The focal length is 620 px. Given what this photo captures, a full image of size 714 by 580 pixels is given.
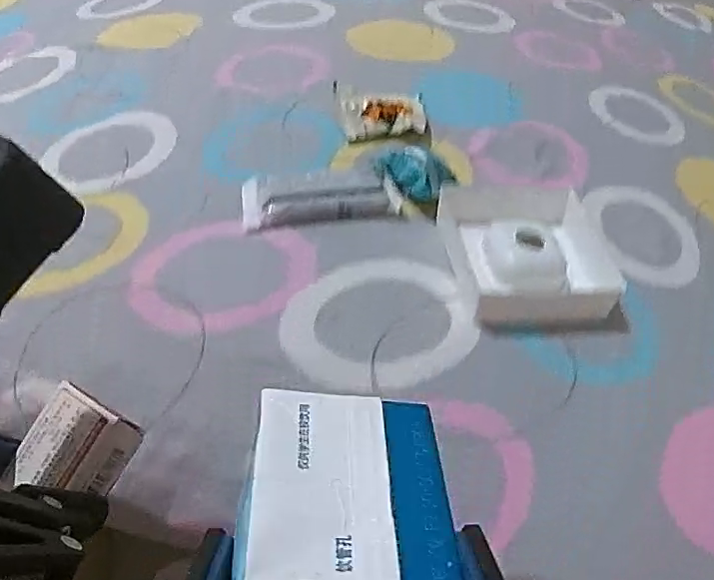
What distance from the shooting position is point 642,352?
1.160ft

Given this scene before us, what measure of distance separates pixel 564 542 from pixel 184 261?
0.892 ft

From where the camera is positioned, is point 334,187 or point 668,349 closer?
point 668,349

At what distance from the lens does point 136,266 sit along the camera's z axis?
1.207 ft

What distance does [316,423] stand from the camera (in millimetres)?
126

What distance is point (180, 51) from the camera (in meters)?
0.566

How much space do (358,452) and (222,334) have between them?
23.0 cm

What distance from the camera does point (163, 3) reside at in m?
0.658

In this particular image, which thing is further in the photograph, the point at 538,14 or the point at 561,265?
the point at 538,14

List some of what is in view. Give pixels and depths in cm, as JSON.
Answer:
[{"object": "bed", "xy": [698, 313], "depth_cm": 38.3}]

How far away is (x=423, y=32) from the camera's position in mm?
622

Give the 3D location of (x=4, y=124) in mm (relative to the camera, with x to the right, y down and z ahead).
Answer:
(-315, -164, 482)

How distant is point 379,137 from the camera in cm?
47.6

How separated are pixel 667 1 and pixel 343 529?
106.5 cm

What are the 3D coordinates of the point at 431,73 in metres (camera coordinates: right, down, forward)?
(0.070, -0.207, 0.556)

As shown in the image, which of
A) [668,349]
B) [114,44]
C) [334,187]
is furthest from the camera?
[114,44]

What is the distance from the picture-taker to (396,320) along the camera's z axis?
352 millimetres

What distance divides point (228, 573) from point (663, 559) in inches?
10.15
